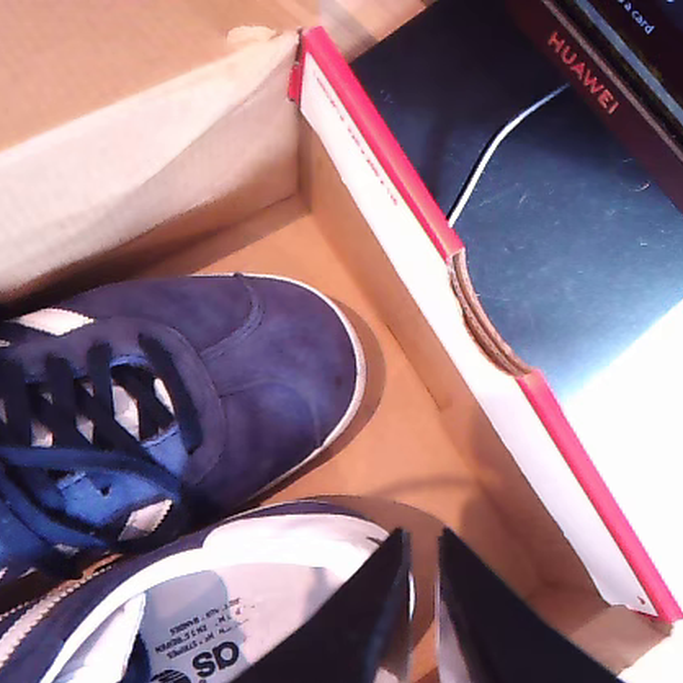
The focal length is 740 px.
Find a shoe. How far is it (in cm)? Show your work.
Pixel: (111, 420)
Opposite edges: (57, 307), (137, 550)
Size in the image = sqrt((137 - 57)^2 + (550 - 307)^2) = 256 px
Actual size ≈ 8.6 cm
Depth = focal length * actual size / size in the image = 740 * 8.6 / 256 = 24.9 cm
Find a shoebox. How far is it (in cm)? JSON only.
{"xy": [75, 146], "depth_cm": 21.4}
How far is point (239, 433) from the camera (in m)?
0.256
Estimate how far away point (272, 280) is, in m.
0.284
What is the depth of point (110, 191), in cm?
24.3
